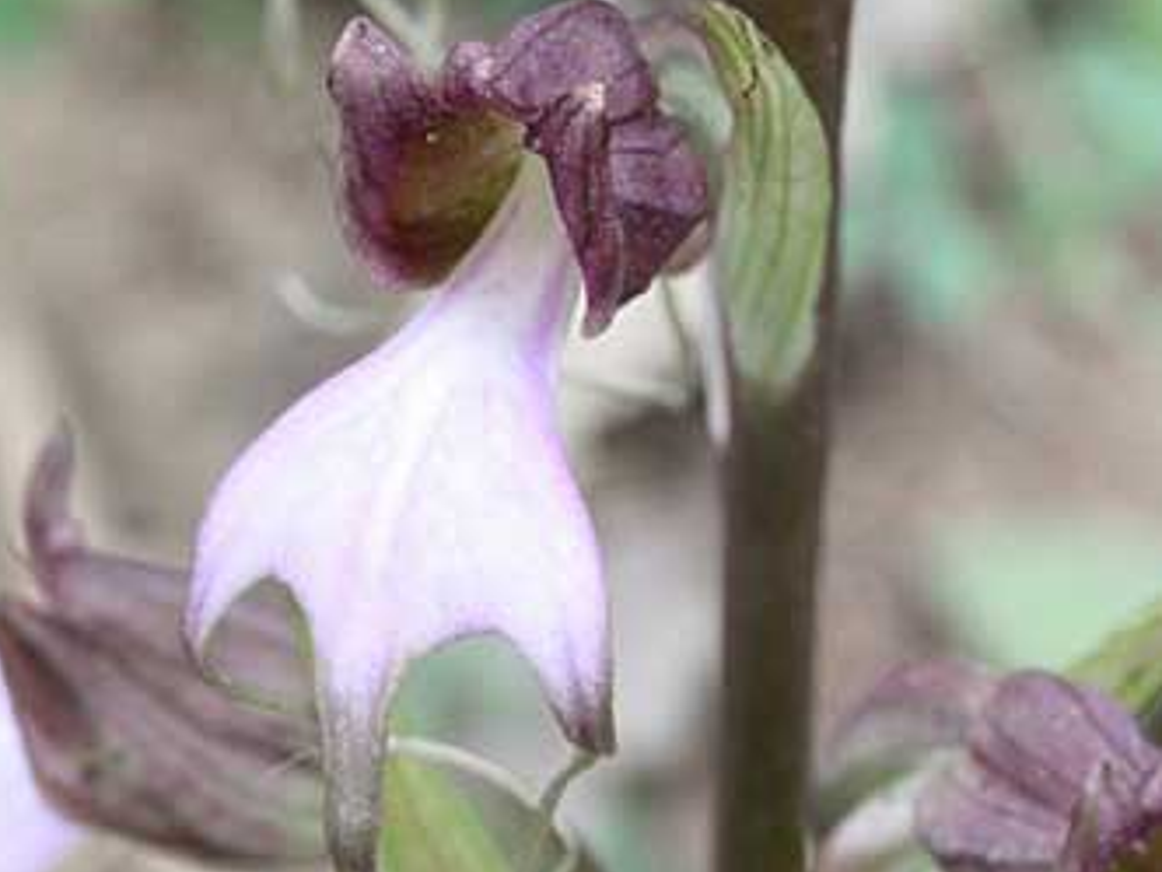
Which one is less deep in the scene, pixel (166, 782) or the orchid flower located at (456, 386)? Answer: The orchid flower located at (456, 386)
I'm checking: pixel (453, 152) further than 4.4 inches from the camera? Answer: Yep
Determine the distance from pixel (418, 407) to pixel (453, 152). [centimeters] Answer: 0.9 centimeters
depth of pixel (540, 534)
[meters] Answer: 0.190 meters
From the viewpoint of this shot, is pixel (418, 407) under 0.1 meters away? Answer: Nope
